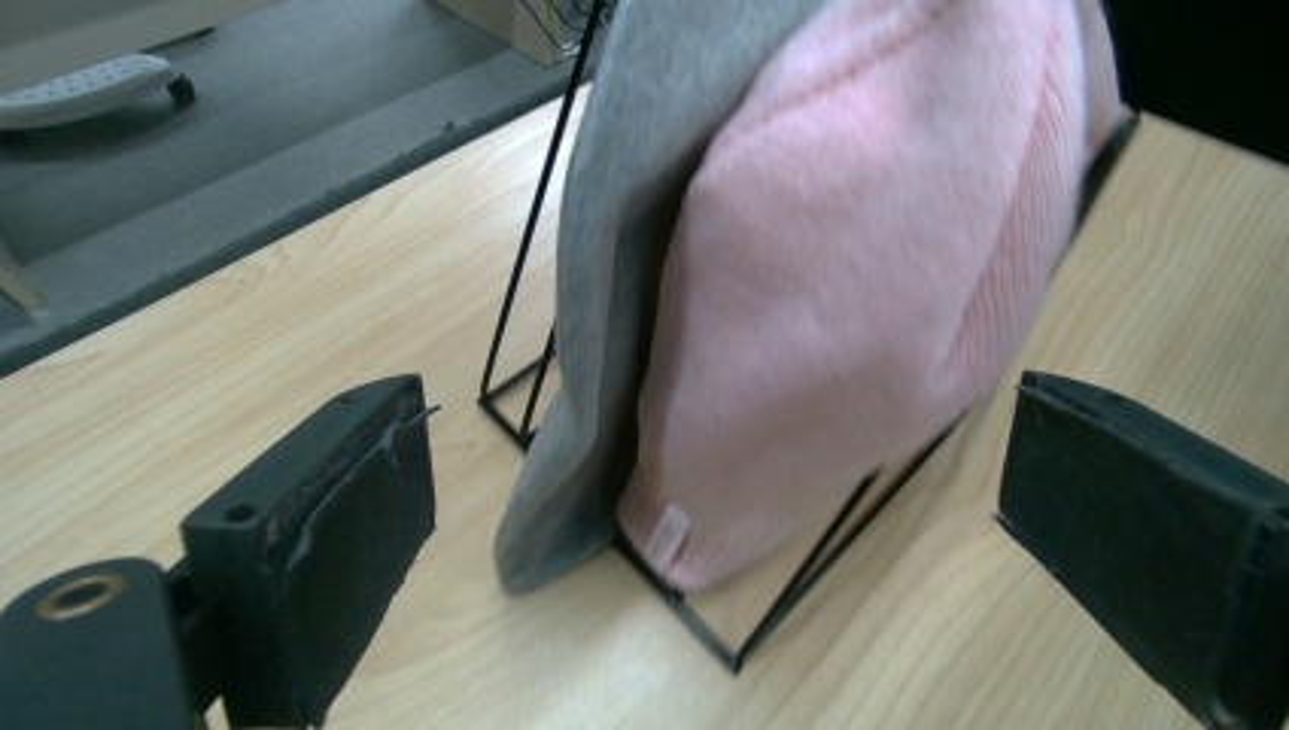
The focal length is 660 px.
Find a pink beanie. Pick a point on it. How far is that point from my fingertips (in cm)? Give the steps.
Where the fingertips would meet: pixel (701, 408), depth ~ 11.4 cm
Pink beanie: pixel (874, 226), depth ~ 13.7 cm
Ahead = object depth - fingertip depth = 13.7 - 11.4 = 2.3 cm
Right of the fingertips ~ 3.8 cm
Down from the fingertips ~ -3.6 cm
Total distance = sqrt(ahead**2 + right**2 + down**2) = sqrt(2.3**2 + 3.8**2 + (-3.6)**2) = 5.7 cm
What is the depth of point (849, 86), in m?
0.139
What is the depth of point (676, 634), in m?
0.244
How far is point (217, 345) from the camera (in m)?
0.326
